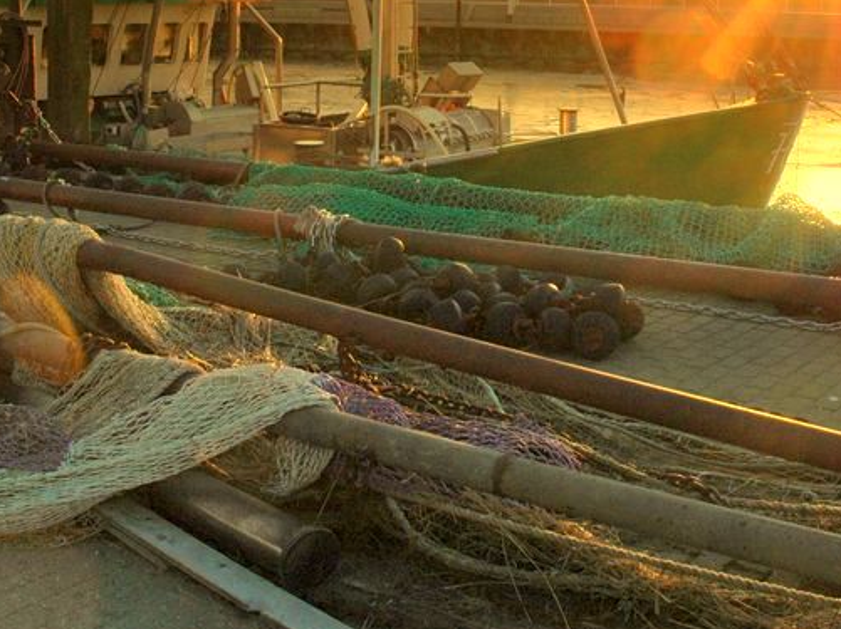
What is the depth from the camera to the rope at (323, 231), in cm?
750.8
